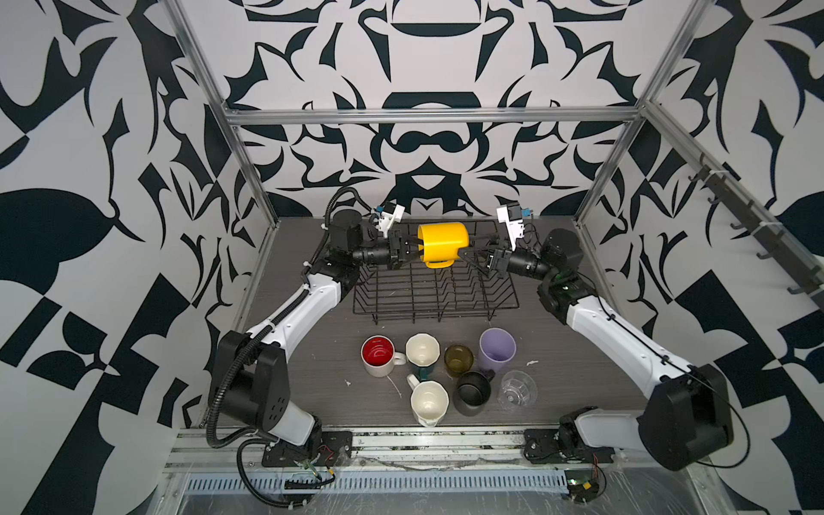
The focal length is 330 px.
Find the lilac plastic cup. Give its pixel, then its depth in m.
(497, 344), 0.814 m
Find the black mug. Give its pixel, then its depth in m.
(471, 395), 0.829 m
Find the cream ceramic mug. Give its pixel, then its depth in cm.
(429, 400), 81.1 cm
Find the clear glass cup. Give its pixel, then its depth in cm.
(519, 391), 83.1 cm
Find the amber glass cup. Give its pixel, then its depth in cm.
(458, 360), 87.6 cm
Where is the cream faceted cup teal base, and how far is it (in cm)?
(423, 352), 87.8 cm
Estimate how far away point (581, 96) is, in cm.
94.0
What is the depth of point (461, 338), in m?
0.93
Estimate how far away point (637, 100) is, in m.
0.94
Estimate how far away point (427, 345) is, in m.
0.81
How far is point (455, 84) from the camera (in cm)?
90.9
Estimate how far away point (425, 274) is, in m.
1.05
